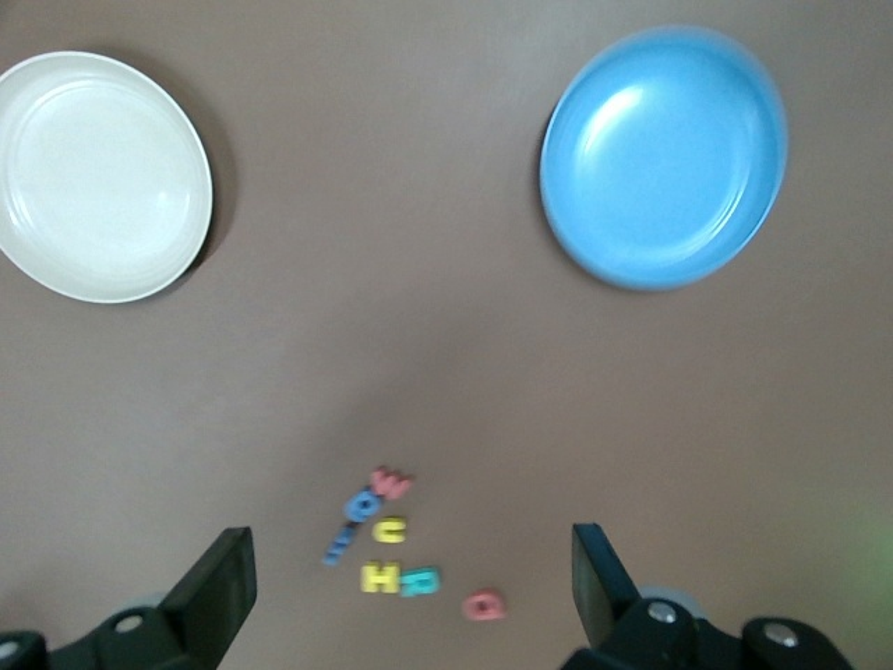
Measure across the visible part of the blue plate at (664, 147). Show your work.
Real size ~ 19.5 cm
Edge pixels: (565, 92), (760, 222)
Size in the image = sqrt((760 - 565)**2 + (222 - 92)**2) = 234 px
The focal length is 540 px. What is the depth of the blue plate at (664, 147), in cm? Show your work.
Distance = focal length * real size / size in the image = 540 * 19.5 / 234 = 45.0 cm
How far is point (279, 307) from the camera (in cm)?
48.8
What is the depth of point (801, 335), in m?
0.494
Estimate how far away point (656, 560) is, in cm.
55.1
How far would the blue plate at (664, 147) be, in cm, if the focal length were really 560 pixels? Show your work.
Distance = focal length * real size / size in the image = 560 * 19.5 / 234 = 46.7 cm
